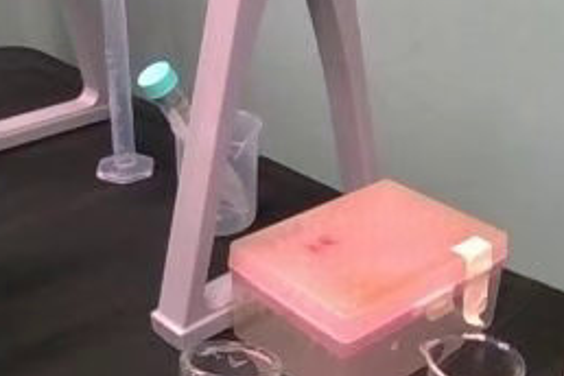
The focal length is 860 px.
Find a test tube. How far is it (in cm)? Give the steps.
Position in the image: (125, 165)
Edge pixels: (124, 5), (124, 182)
Size in pixels = 182 − 5 = 177 px
Real size ≈ 12.6 cm
Distance from the camera = focal length × real size / size in pixels = 860 × 12.6 / 177 = 61.2 cm
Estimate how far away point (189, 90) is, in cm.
118.6
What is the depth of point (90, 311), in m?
0.472
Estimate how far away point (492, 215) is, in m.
0.825
